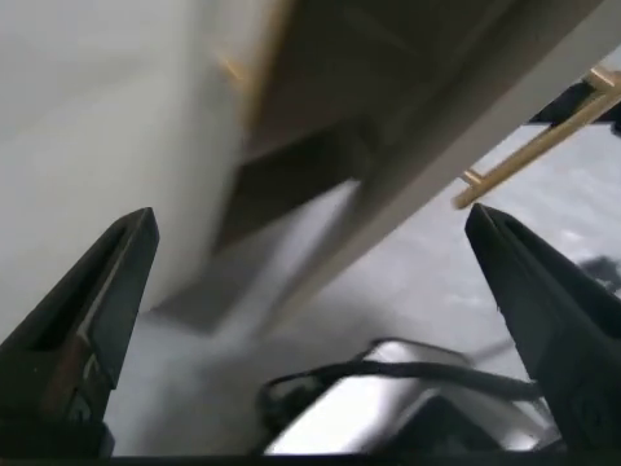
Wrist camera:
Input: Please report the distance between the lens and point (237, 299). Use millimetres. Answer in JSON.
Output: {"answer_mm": 791}
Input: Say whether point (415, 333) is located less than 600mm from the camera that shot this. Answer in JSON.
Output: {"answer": false}
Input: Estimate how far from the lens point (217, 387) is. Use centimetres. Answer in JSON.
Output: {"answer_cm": 72.0}
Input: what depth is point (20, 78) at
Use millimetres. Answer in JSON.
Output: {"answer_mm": 150}
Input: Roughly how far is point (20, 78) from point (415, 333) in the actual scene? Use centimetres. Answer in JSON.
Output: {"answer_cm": 89.2}
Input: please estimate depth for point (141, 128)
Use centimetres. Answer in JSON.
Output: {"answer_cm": 23.2}
